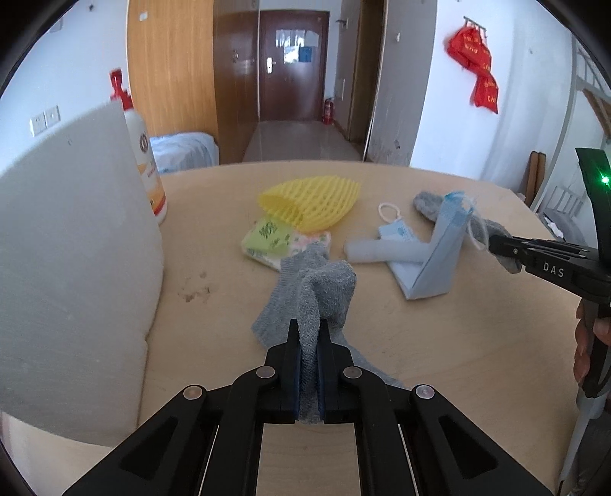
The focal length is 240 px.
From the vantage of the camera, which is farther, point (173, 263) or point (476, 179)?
point (476, 179)

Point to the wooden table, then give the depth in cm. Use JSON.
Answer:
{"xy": [458, 343], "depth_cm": 15.8}

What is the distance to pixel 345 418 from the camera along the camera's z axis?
0.07 meters

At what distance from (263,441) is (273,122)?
12.842ft

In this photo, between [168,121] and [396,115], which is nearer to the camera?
[168,121]

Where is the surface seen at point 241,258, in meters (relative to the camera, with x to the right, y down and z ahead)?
(-0.061, -0.006, 0.213)

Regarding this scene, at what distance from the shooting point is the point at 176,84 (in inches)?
36.30

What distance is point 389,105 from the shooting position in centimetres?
148.1

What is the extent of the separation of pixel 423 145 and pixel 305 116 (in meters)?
2.67

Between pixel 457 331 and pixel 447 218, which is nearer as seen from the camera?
pixel 447 218

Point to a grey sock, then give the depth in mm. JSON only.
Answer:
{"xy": [317, 290], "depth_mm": 110}

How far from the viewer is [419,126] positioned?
118.1cm

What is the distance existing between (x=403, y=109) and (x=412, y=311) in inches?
67.50

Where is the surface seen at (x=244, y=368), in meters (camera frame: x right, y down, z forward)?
(-0.042, 0.070, 0.145)

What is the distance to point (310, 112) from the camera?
3208 mm

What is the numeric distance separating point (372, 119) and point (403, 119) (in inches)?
23.96

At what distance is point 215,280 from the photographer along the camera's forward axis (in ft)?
0.64

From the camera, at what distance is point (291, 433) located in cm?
11.7

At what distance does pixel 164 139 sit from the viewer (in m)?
1.12
